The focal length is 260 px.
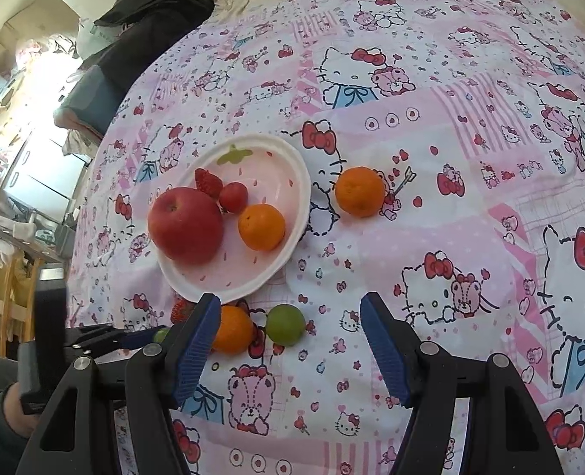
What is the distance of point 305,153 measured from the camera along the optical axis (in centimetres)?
26.9

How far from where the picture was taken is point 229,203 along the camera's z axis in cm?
27.4

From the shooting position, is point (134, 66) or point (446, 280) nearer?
point (446, 280)

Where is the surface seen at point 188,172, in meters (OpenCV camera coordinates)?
(-0.137, -0.084, 0.318)

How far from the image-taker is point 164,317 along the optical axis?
0.28 m

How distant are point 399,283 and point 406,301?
0.02 m

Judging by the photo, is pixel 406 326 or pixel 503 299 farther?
pixel 503 299

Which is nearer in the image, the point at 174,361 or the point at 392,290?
the point at 174,361

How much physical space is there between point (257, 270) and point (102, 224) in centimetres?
32.9

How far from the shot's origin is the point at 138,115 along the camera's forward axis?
0.44 m

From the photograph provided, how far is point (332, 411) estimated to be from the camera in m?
0.15

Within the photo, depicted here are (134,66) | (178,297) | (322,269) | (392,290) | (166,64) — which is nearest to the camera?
(392,290)

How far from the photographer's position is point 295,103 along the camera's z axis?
0.28m

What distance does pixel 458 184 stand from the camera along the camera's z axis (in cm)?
19.0

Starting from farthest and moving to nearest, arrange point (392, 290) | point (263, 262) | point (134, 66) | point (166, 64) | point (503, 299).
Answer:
point (134, 66) > point (166, 64) > point (263, 262) > point (392, 290) > point (503, 299)

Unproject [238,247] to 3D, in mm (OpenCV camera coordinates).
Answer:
(-57, 11, 275)

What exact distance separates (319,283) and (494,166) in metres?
0.19

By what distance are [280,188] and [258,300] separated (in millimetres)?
119

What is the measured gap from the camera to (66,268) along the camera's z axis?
45.62 inches

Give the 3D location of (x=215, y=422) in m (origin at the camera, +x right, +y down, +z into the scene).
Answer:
(-0.068, 0.166, 0.185)

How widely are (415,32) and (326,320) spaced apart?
40.1 cm

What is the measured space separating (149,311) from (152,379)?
10.62 inches

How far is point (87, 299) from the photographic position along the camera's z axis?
0.31m
